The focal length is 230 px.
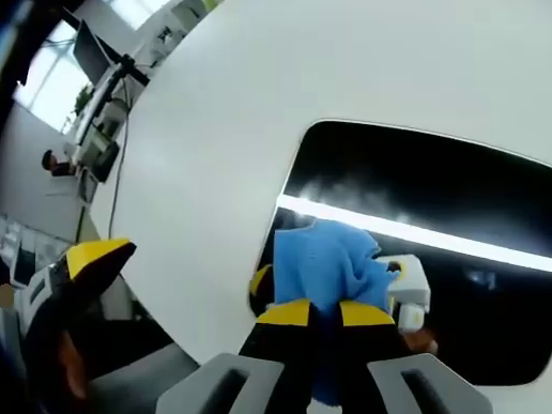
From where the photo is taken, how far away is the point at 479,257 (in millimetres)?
89

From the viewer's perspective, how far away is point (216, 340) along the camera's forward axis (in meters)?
0.166

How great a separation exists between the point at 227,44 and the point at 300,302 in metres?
0.418

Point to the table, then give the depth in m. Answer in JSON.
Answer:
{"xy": [311, 45], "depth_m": 0.216}

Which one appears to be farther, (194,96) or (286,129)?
(194,96)

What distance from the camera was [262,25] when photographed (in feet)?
0.973

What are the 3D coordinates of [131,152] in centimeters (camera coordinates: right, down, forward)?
(-29.2, -10.2, 37.1)

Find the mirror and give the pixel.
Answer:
[450,195]

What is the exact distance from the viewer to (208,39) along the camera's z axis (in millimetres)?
396

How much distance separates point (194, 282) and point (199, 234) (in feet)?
0.149

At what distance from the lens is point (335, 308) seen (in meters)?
0.099

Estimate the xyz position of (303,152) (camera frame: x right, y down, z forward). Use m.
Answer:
(0.020, -0.042, 0.168)

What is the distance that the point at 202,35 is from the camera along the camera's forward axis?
43.1 centimetres

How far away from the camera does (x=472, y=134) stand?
0.363 feet

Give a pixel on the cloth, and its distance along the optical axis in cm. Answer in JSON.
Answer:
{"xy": [323, 259], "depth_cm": 10.9}

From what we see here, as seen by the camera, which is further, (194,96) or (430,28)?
(194,96)

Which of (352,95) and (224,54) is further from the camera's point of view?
(224,54)

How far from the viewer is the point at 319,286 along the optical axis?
0.105 m

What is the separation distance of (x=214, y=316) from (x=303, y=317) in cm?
11.7

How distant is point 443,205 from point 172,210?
9.94 inches
